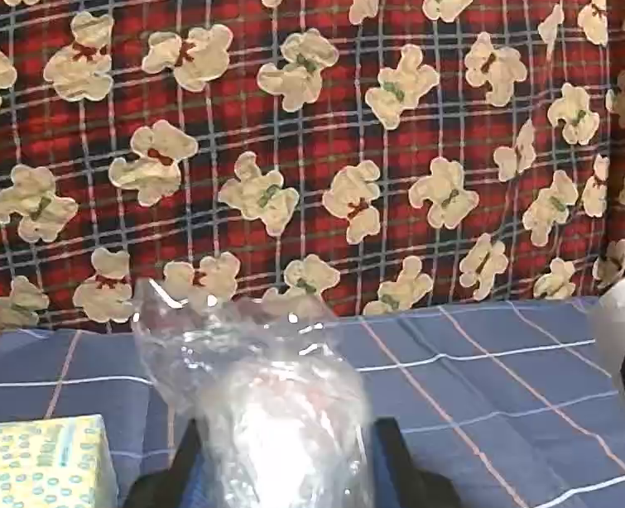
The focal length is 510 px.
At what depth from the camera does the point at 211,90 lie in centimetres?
40.4

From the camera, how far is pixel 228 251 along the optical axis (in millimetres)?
457

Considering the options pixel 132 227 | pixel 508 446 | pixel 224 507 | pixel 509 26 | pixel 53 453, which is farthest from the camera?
pixel 509 26

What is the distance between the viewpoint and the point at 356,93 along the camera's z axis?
451 mm

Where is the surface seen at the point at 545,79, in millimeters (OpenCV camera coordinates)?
(255, -197, 491)

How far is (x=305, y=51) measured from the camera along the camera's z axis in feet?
1.370

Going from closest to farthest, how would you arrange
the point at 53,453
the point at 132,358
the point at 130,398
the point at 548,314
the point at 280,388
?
the point at 280,388
the point at 53,453
the point at 130,398
the point at 132,358
the point at 548,314

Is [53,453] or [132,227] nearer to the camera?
[53,453]

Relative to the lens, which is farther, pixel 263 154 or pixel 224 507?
pixel 263 154

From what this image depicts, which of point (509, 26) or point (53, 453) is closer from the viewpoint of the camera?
point (53, 453)

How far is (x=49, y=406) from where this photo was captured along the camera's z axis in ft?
1.009

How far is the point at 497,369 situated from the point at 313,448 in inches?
12.59

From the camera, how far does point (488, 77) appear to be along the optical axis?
1.552 ft

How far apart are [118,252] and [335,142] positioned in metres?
0.218

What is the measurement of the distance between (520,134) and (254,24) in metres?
0.288

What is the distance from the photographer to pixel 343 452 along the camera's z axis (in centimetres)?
11.8

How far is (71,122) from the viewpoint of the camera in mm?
373

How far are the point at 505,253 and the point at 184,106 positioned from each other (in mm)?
367

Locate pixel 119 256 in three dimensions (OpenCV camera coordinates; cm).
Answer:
(-16.9, 0.0, 42.3)

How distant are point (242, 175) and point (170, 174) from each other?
6.4cm

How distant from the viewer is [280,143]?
443mm

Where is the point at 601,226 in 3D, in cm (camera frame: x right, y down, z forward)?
(36.5, -4.3, 56.6)

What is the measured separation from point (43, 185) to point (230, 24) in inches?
8.13
